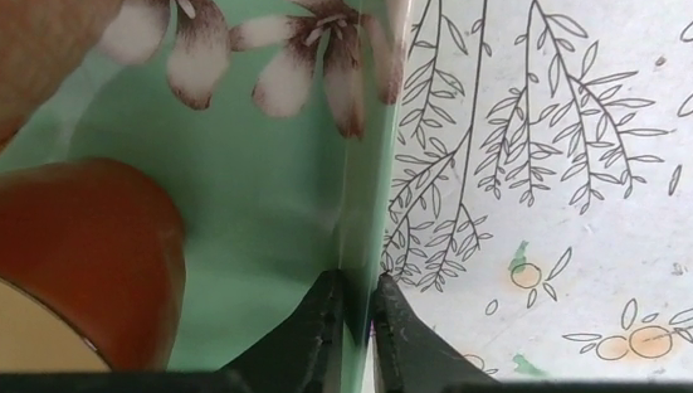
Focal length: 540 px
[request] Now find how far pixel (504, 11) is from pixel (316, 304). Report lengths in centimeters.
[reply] It's about 7.1 cm.
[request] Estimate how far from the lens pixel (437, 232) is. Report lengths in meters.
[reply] I'd estimate 0.140 m.
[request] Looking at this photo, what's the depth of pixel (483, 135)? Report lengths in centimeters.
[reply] I'd estimate 12.3 cm.
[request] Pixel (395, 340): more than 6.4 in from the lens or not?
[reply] No.
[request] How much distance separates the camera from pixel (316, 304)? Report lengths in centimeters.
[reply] Pixel (316, 304) sits about 11.3 cm away.
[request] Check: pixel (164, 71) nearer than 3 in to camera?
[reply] No.
